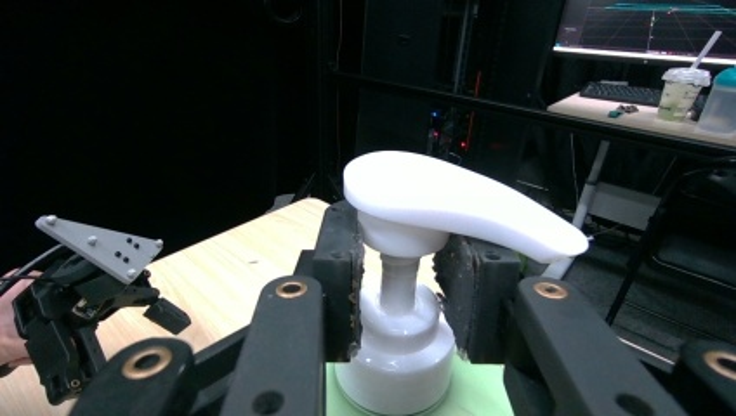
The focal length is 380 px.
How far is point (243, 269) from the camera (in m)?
0.571
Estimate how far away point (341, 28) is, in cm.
147.2
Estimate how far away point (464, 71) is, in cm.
204.5
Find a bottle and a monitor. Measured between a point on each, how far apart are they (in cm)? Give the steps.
Bottle: pixel (716, 122), depth: about 96.1 cm
Monitor: pixel (655, 32), depth: about 124.3 cm
Offset across the image: about 36.9 cm
Depth offset = 124.3 - 96.1 = 28.2 cm
Distance = sqrt(offset across the image^2 + depth offset^2) = sqrt(36.9^2 + 28.2^2) = 46.4 cm
